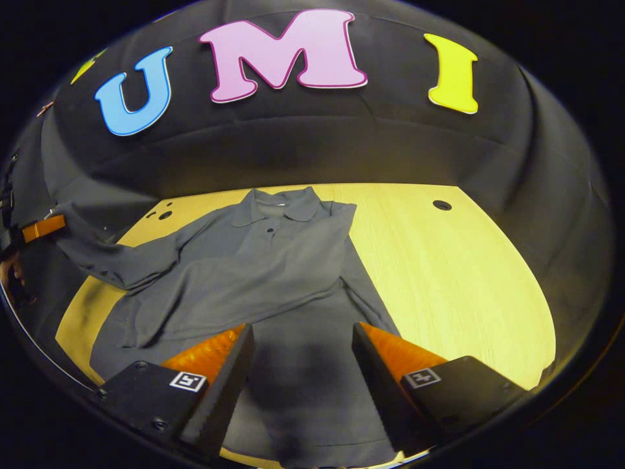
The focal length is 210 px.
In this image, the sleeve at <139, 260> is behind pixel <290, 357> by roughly 6 inches.
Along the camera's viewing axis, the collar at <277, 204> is 20 inches out.
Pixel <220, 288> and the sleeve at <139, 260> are 11 inches apart.
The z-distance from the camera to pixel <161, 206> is 25 inches.
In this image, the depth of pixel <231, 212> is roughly 21 inches.
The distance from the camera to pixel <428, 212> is 18 inches.
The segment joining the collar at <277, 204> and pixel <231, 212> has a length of 5 inches.
